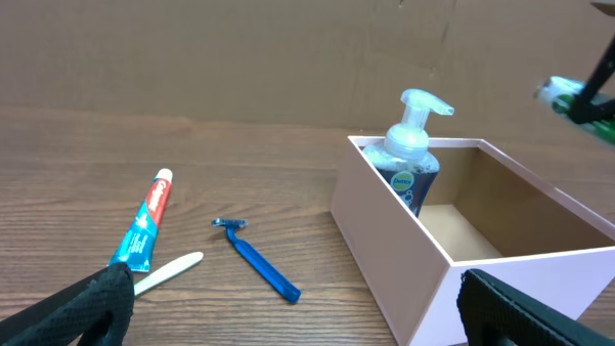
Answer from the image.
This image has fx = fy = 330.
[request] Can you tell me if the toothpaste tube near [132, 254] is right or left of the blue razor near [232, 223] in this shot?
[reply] Left.
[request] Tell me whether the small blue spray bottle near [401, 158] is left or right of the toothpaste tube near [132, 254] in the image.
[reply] Right.
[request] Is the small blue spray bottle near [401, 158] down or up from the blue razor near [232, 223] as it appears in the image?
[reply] Up.
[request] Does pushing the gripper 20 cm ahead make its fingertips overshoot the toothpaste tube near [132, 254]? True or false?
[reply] True.
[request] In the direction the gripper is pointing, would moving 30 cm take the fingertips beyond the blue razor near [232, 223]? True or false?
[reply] True.
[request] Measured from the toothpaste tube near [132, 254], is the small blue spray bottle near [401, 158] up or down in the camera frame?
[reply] Up.
